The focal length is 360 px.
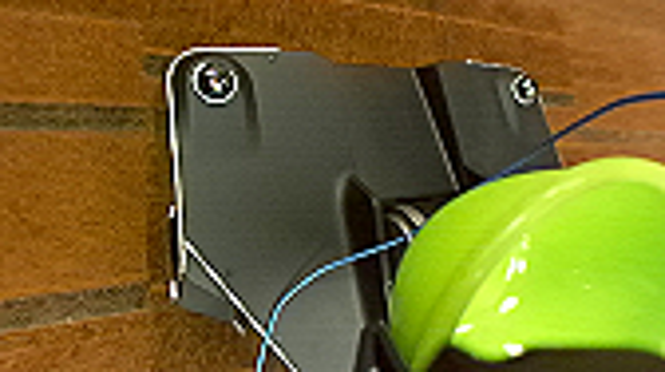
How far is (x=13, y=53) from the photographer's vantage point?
630 millimetres

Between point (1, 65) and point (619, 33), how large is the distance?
6.005ft

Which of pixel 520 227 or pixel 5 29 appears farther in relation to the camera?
pixel 5 29

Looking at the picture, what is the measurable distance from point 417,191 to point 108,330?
0.580m

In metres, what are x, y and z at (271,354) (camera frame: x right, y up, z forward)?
(-0.074, -0.203, 0.432)

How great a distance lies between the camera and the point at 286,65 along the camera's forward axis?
49.7cm

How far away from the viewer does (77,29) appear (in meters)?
0.666

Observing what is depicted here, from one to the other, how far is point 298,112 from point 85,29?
0.497 m

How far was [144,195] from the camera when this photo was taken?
2.200 ft

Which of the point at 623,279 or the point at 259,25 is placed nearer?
the point at 623,279

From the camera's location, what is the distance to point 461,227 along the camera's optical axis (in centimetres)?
12.8

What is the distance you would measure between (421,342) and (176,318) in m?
0.661

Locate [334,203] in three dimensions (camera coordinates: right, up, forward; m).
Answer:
(0.003, -0.023, 0.460)

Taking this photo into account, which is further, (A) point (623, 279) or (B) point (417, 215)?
(B) point (417, 215)

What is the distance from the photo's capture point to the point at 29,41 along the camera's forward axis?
0.639 m

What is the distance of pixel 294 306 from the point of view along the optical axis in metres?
0.412

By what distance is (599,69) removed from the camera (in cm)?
126.1
